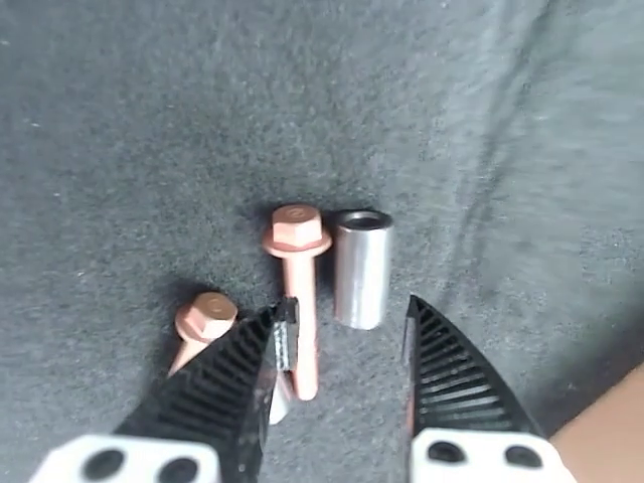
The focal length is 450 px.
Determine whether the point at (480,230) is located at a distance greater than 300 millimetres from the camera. no
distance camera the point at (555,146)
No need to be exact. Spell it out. one hundred forty-three millimetres
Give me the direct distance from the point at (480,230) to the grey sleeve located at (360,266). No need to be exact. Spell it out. forty-five millimetres
